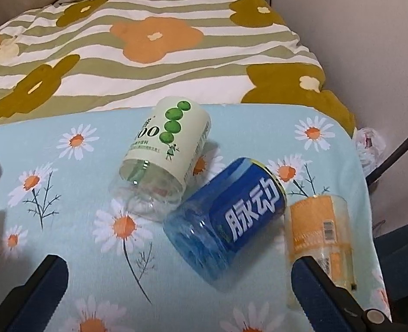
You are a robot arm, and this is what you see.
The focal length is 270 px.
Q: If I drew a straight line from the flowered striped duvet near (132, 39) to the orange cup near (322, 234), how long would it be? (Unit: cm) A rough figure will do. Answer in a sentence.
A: The 3D distance between the flowered striped duvet near (132, 39) and the orange cup near (322, 234) comes to 79 cm.
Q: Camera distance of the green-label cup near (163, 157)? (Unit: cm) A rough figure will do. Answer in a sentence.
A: Relative to the camera, the green-label cup near (163, 157) sits at a depth of 21 cm.
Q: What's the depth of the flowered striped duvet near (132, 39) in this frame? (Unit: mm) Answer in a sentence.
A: The flowered striped duvet near (132, 39) has a depth from the camera of 753 mm.
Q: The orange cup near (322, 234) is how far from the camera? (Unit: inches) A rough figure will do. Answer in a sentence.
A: The distance from the camera to the orange cup near (322, 234) is 7 in.
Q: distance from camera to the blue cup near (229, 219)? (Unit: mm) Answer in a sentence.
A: In this image, the depth of the blue cup near (229, 219) is roughly 185 mm.
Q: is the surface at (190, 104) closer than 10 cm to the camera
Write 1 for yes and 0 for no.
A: 0
